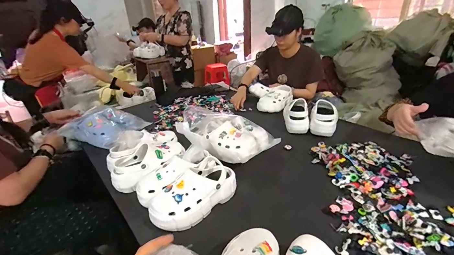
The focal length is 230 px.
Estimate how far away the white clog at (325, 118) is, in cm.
102.0
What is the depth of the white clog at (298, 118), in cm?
105.6
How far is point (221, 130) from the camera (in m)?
0.86
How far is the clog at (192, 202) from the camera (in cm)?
63.6
